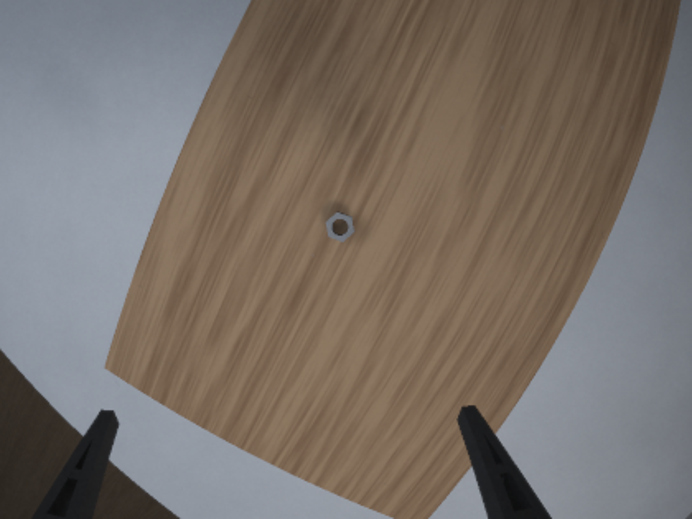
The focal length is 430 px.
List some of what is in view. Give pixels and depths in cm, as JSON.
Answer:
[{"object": "nut", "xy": [331, 231], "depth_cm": 21.2}]

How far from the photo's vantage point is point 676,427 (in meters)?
0.222

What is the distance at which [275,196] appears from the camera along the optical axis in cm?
21.8

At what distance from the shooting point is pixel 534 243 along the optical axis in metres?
0.212

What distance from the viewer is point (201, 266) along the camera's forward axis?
0.741 ft

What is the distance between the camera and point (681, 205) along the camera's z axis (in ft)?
0.665

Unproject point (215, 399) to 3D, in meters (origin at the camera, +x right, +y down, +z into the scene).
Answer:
(-0.075, 0.083, 0.238)

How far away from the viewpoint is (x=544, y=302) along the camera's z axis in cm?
21.6

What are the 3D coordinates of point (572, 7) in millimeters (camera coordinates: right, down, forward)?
(130, -136, 191)

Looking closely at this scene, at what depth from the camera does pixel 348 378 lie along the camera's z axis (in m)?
0.230

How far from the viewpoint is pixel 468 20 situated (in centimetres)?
19.7

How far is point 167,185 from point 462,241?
0.522 ft
